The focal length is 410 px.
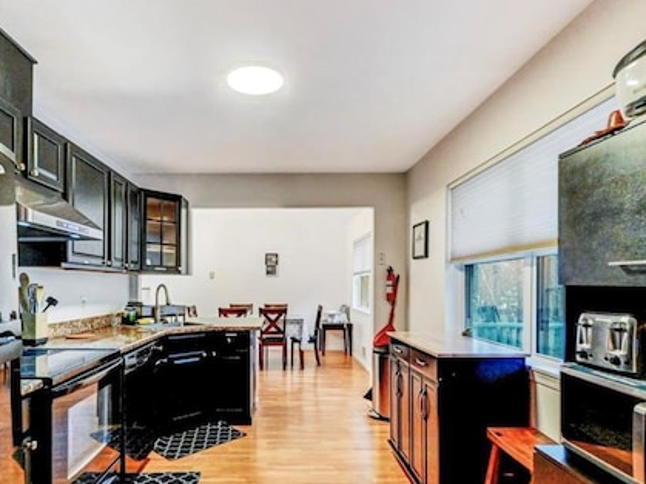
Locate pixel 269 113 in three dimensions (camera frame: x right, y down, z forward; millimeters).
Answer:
(-391, -881, 2859)

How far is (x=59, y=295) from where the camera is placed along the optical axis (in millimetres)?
2859

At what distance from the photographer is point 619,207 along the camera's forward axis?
3.97 ft

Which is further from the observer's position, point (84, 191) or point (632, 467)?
point (84, 191)

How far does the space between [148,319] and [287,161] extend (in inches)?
81.5

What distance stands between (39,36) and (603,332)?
2.52m

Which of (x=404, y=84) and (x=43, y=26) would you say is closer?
(x=43, y=26)

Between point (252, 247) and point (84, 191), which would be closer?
point (84, 191)

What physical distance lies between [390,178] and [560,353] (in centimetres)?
273

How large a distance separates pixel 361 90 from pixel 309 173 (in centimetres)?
190

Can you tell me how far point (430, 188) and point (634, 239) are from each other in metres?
2.71

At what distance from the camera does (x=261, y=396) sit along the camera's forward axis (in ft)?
14.3

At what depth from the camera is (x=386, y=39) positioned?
6.74 ft

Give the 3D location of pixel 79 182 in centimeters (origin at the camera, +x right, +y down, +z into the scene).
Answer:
(-167, -41, 264)

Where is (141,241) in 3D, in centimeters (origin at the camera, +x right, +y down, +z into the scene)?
(-175, -1, 373)

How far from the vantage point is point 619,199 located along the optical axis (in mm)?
1211

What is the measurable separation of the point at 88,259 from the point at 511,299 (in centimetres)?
284

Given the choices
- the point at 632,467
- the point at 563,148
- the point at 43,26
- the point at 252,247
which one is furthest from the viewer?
the point at 252,247

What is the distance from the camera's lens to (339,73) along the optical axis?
2359 millimetres

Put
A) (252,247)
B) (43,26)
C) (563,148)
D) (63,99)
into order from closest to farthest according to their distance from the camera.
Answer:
1. (43,26)
2. (563,148)
3. (63,99)
4. (252,247)

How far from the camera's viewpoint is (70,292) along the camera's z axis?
9.88 ft

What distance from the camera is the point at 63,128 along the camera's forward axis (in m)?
2.95

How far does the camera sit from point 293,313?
7.39 m
